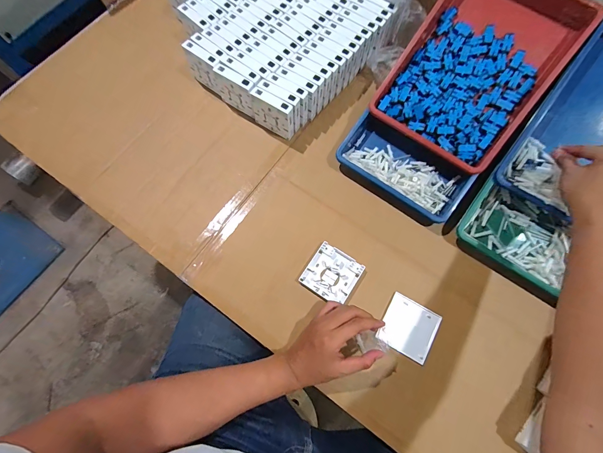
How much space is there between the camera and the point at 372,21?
61.9 centimetres

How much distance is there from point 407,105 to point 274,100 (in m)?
0.25

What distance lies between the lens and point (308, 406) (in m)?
1.10

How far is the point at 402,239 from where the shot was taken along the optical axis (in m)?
0.59

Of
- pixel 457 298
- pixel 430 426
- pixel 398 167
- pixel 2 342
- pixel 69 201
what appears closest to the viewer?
pixel 430 426

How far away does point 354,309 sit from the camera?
1.506 feet

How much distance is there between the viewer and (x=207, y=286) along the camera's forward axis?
1.797ft

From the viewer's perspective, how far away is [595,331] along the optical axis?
30.1 centimetres

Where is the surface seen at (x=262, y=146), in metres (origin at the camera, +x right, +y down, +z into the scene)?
(-0.080, -0.166, 0.629)

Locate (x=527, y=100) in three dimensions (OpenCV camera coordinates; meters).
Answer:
(0.389, -0.217, 0.525)

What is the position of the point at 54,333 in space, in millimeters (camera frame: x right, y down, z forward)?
(-955, 414, 1178)

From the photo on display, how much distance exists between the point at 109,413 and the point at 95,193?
1.396ft

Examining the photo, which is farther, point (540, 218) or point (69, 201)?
point (69, 201)

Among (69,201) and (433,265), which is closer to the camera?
(433,265)

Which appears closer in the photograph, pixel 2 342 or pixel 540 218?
pixel 540 218

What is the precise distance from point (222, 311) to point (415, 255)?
1.213ft

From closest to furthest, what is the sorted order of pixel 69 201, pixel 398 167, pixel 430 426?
pixel 430 426 < pixel 398 167 < pixel 69 201

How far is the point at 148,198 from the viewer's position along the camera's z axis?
1.957 feet

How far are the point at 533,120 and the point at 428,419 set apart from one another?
521 millimetres

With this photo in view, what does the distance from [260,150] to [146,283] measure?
0.94 meters

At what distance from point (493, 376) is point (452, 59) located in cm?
55.0

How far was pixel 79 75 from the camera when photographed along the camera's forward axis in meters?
0.73

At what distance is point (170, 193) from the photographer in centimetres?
59.8
